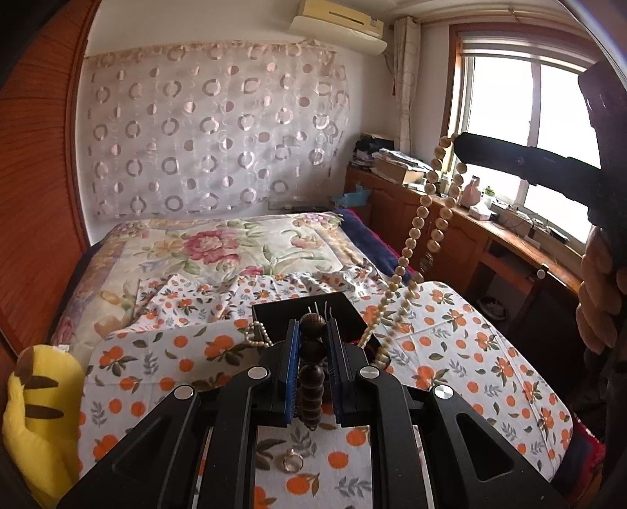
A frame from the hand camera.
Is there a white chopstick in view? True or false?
false
For the surface at column 459, row 250 and the surface at column 108, row 288, which is farther from the camera?
the surface at column 459, row 250
Locate the orange-print cloth and estimate the distance from the camera (centimetres).
column 463, row 352, 32.0 cm
